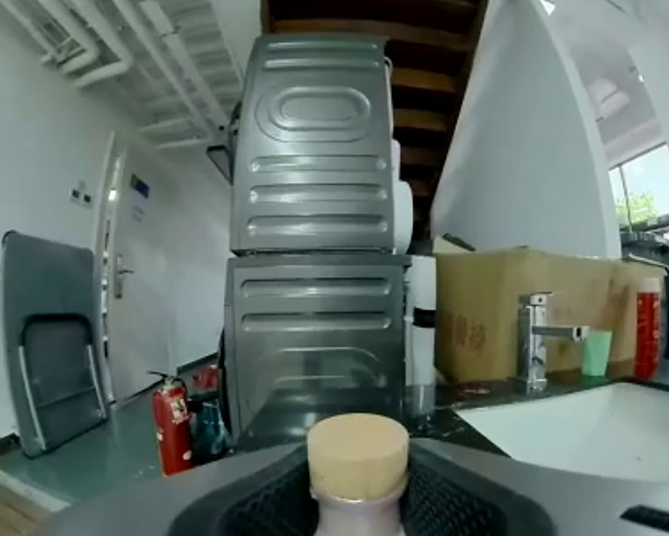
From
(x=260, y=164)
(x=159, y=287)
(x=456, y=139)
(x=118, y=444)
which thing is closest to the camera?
(x=260, y=164)

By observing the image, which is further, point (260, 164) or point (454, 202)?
point (454, 202)

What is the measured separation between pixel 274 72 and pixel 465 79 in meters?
1.33

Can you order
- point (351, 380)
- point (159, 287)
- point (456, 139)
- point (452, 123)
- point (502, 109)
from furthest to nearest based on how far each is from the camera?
point (159, 287), point (456, 139), point (452, 123), point (502, 109), point (351, 380)

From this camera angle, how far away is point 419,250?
4.634ft

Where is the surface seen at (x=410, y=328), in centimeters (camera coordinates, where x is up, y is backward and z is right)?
(-16.9, -72.9, 21.5)

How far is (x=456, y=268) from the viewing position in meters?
0.78

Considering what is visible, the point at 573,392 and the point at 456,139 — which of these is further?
the point at 456,139

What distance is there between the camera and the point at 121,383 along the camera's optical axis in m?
1.57

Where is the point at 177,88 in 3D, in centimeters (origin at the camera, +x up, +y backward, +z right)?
(126.8, -159.3, -107.2)

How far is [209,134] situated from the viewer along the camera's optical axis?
7.362 ft

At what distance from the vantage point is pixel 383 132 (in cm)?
79.6

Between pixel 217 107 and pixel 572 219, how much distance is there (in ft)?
7.96

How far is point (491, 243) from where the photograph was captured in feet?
4.96

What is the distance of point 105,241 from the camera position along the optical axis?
1588mm

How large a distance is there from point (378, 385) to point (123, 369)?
1.98 meters

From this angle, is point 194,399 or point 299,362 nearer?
point 299,362

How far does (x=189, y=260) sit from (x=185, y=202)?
62.4 centimetres

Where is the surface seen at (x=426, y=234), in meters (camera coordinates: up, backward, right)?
(0.330, -2.444, 0.848)

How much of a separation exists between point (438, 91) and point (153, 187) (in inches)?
91.86

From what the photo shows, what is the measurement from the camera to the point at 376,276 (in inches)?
28.98

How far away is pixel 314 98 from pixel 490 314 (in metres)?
0.81

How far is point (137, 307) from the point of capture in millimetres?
1878
